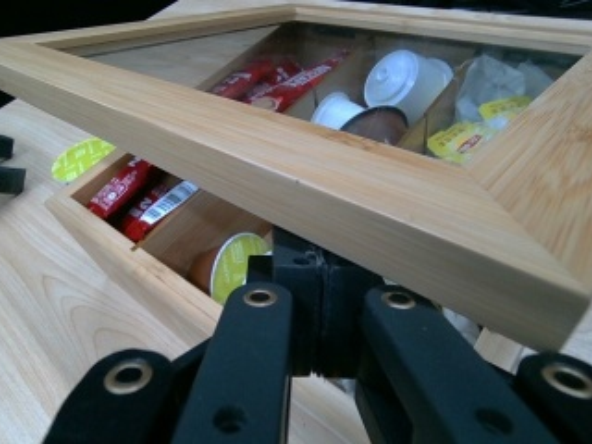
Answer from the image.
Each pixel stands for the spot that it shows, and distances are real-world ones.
what is distance between point (161,241) and point (208,237) about 0.030 m
Estimate depth: point (161,241). about 0.191 m
Kindly provide the distance between point (161,128) and point (60,219). about 0.155 m
